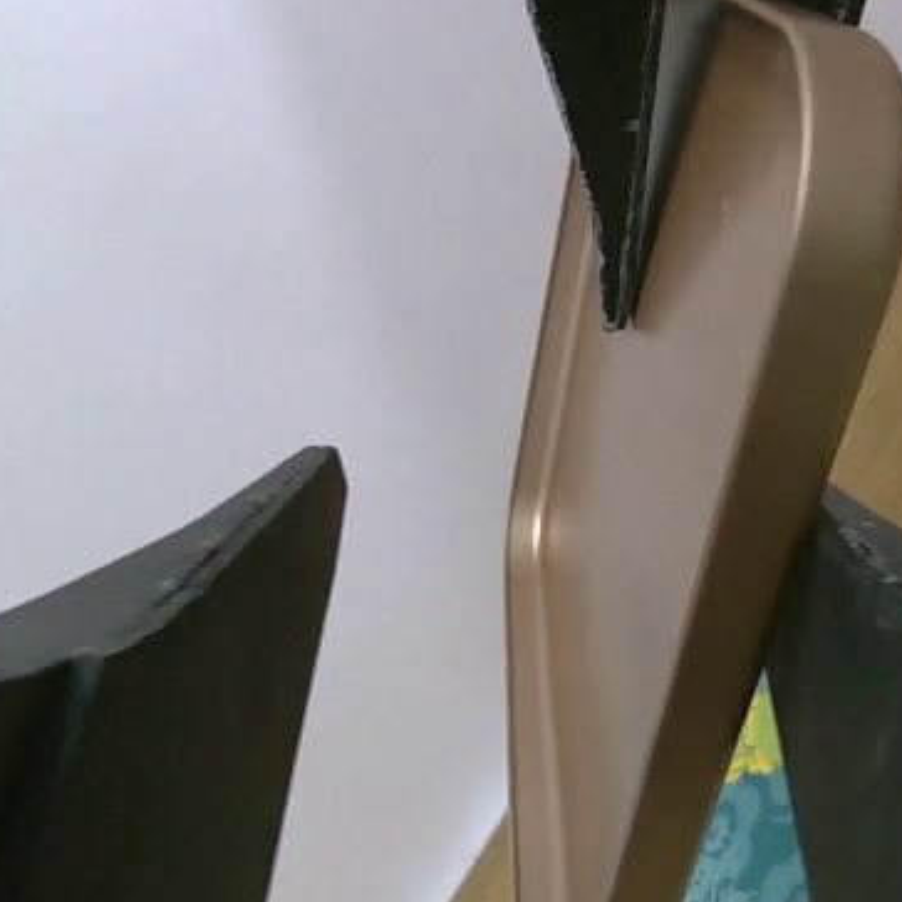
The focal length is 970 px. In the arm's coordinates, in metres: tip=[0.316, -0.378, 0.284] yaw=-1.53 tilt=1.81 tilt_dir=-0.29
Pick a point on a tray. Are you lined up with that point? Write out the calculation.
Tray: pixel (680, 434)
Going straight down, the gripper lands at: (669, 552)
Error right in the picture: about 0.013 m
Error up in the picture: about 0.014 m
Picture right, in the arm's axes = (cos(yaw), sin(yaw)) = (cos(-1.53), sin(-1.53)) = (0.041, -0.999)
Picture up, in the arm's axes = (-sin(yaw), cos(yaw)) = (0.999, 0.041)
Move = error right * picture right + error up * picture up = 0.013 * (0.041, -0.999) + 0.014 * (0.999, 0.041) = (0.015, -0.012) m
Goal = tip + move = (0.316, -0.378) + (0.015, -0.012) = (0.331, -0.390) m
Length of the move = sqrt(0.015^2 + (-0.012)^2) = 0.019 m
Lined up (within 0.02 m)? 0.019 < 0.02, so yes
